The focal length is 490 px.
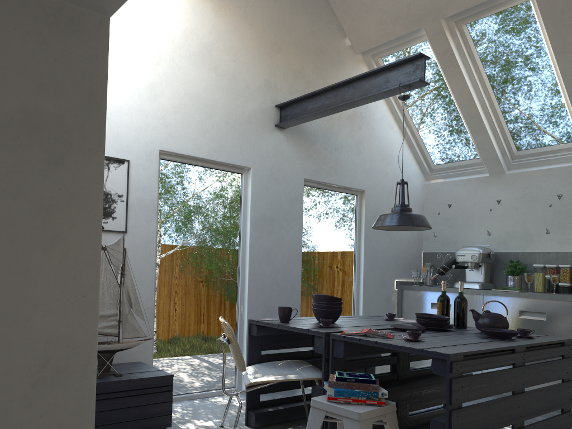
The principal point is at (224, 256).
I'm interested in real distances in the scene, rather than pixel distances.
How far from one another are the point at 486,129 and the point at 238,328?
3.44 metres

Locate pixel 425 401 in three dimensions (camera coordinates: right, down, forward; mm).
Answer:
(1451, 1067, 3576)

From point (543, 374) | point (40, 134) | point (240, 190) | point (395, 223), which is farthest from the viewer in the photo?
point (240, 190)

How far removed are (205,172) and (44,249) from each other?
2.80 m

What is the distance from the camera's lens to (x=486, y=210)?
18.5ft

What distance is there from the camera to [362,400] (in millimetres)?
2487

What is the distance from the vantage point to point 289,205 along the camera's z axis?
491 cm

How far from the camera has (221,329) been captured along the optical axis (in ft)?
14.9

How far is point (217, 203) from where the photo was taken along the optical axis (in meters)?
4.51

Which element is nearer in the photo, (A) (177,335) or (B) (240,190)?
(A) (177,335)

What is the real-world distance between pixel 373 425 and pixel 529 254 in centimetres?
326

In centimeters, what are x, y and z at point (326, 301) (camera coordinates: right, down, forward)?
(73, 33, 355)

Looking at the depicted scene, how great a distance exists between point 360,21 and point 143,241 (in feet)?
11.2

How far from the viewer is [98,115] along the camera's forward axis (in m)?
1.88

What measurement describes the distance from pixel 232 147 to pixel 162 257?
1218 mm

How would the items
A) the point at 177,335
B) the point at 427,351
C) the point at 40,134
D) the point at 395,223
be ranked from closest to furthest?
the point at 40,134, the point at 427,351, the point at 395,223, the point at 177,335

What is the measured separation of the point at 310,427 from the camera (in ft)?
8.39

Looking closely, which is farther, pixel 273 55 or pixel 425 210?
pixel 425 210

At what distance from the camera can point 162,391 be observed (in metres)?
3.37

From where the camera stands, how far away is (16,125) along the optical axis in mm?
1711

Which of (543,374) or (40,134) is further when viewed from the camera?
(543,374)

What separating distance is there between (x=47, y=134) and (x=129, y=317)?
1.84 m

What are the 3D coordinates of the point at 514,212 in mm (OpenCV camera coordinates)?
(3195, -482, 5391)
